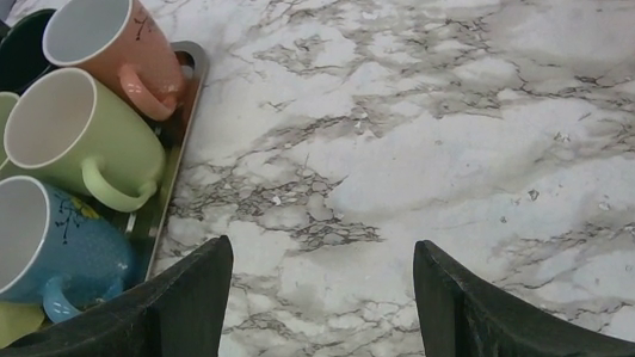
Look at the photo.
Looking down the gripper's axis, the fingertips are behind the metal tray at (141, 225) by 15.1 cm.
From the fingertips, the distance to the light green mug at (115, 161) comes to 25.5 cm.
The left-right offset of the metal tray at (141, 225) with respect to the end effector is 15.8 cm to the left.
